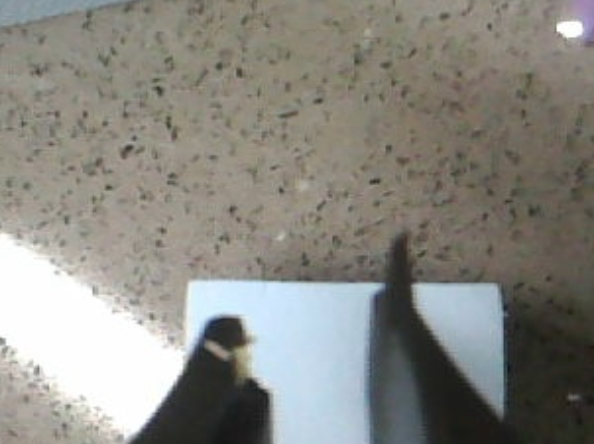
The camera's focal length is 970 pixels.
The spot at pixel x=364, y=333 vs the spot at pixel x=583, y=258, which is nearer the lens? The spot at pixel x=364, y=333
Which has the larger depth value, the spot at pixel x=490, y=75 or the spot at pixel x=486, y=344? The spot at pixel x=490, y=75
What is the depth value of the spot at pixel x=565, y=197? Approx. 23.5 centimetres
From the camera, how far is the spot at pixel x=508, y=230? Approx. 23.6 centimetres
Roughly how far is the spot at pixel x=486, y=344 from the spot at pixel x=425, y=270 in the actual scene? Approx. 5.4 centimetres
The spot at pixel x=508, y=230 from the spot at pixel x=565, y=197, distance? Approx. 1.6 centimetres
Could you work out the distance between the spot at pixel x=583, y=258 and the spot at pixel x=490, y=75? Approx. 5.0 centimetres
